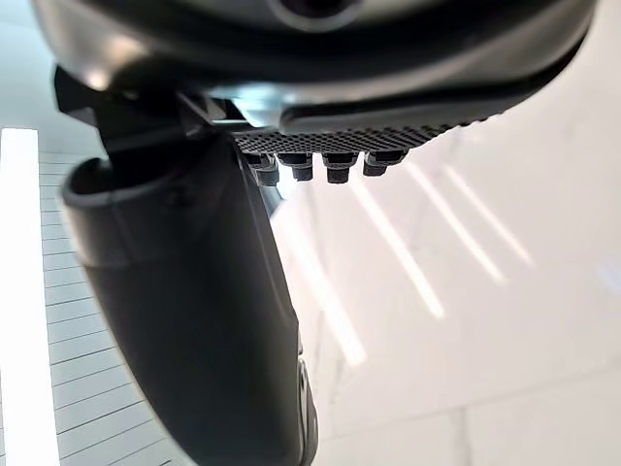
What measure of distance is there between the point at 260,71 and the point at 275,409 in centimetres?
7.2

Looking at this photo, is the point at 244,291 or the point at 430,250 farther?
the point at 430,250

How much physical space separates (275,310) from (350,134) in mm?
52

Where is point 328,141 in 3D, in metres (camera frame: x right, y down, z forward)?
(0.004, -0.030, 0.090)

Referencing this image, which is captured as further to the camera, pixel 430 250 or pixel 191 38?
pixel 430 250

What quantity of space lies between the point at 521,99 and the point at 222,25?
5.9 centimetres

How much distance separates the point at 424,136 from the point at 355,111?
25 mm

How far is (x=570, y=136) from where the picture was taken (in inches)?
20.13

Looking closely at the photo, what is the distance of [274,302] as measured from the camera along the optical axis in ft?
0.226

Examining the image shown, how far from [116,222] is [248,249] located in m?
0.024

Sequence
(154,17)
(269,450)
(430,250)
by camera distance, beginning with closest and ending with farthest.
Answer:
1. (154,17)
2. (269,450)
3. (430,250)

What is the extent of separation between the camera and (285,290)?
8.2 centimetres

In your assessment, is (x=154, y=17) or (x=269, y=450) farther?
(x=269, y=450)

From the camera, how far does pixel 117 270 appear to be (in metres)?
0.048

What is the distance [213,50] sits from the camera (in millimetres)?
48

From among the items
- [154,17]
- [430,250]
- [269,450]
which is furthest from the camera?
[430,250]

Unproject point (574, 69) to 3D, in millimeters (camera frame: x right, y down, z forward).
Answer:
(444, -289, 496)

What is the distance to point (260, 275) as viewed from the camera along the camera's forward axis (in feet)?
0.214

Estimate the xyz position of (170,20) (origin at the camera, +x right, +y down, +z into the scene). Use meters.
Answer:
(-0.022, -0.032, 0.044)

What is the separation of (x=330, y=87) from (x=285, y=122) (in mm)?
16

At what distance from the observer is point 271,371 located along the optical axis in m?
0.067

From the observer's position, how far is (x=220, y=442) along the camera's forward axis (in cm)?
6.7

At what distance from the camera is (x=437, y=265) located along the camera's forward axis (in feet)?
2.342
